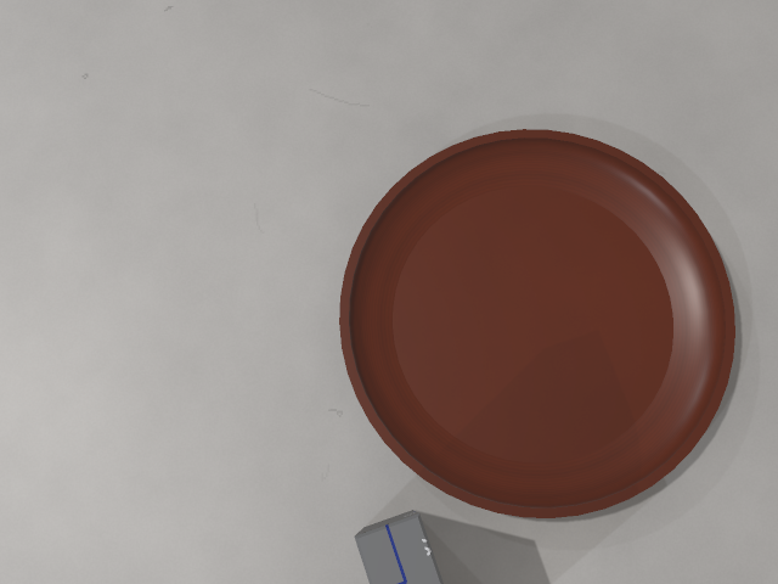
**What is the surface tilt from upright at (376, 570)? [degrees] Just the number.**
89

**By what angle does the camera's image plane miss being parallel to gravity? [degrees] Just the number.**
78

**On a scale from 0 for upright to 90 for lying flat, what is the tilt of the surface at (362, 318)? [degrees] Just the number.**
60

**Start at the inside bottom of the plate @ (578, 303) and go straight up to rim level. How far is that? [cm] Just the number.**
1.0

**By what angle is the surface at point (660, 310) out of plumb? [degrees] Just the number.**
90

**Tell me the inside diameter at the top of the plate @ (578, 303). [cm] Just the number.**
13.6

